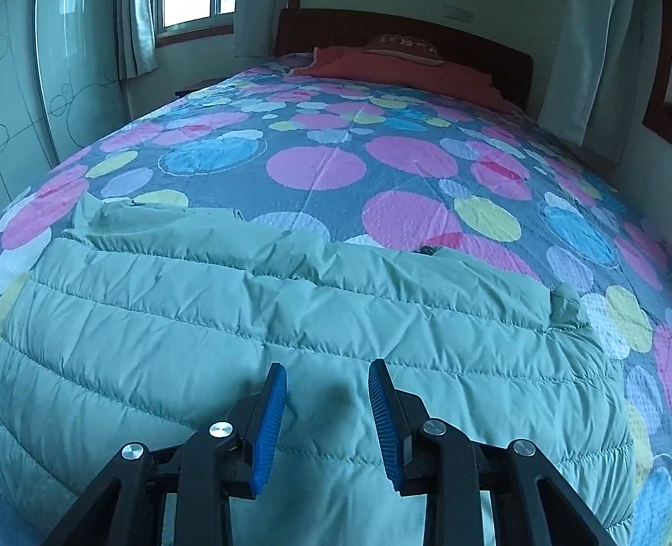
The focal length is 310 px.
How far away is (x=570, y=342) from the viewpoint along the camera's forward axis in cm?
16.9

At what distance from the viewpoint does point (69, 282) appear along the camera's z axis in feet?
0.49

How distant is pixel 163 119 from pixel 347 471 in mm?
797

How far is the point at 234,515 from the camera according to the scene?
0.256 ft

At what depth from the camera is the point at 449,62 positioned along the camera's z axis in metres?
1.18

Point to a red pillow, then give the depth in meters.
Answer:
(399, 70), 1.087 meters

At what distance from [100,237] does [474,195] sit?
437mm

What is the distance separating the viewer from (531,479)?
0.158 feet

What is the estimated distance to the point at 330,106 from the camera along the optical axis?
0.67 meters

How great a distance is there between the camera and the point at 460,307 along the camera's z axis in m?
0.18

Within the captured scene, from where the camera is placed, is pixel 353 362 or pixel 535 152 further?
pixel 535 152

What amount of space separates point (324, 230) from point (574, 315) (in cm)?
24.3

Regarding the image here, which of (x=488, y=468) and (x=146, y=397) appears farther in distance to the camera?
(x=146, y=397)

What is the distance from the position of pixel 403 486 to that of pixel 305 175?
36.4 centimetres

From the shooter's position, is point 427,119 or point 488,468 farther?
point 427,119

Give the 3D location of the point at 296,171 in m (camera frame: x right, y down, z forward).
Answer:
(-0.050, -0.132, 0.379)

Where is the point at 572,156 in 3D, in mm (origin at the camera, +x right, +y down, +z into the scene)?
(839, -434, 785)

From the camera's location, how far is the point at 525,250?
0.31 metres
